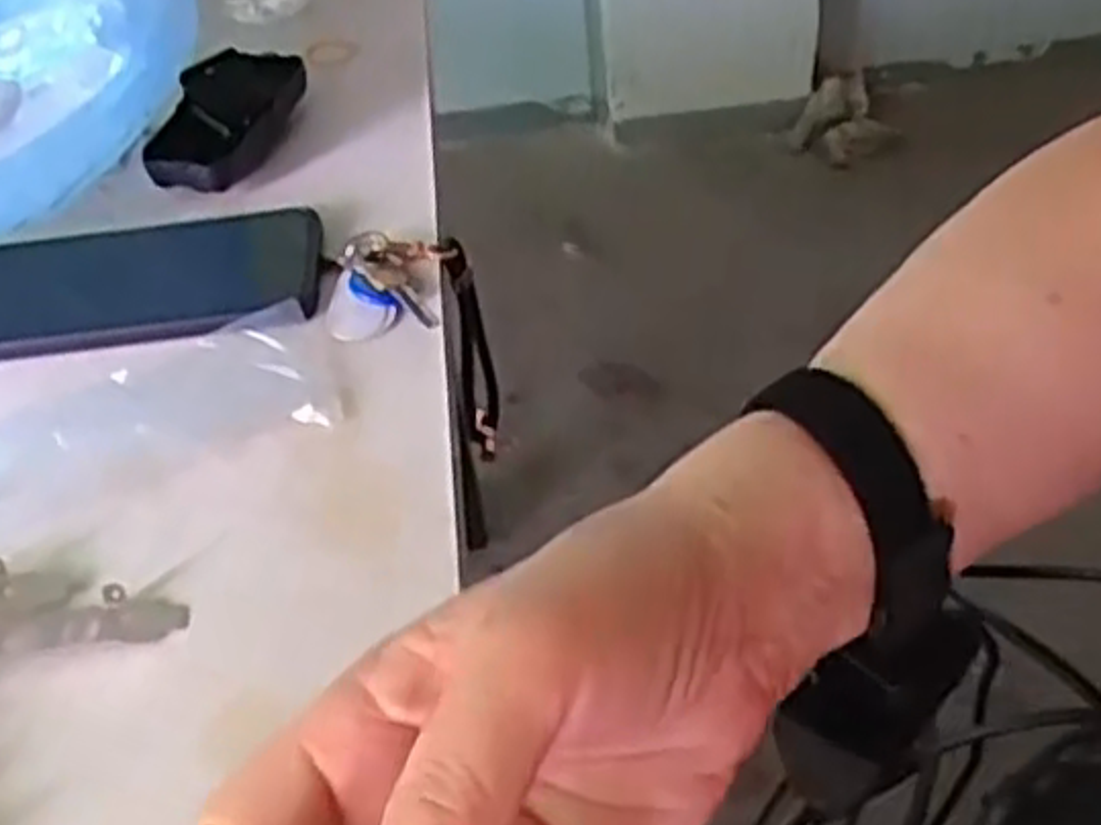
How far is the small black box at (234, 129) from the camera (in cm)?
64.6
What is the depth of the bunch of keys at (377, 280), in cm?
54.7
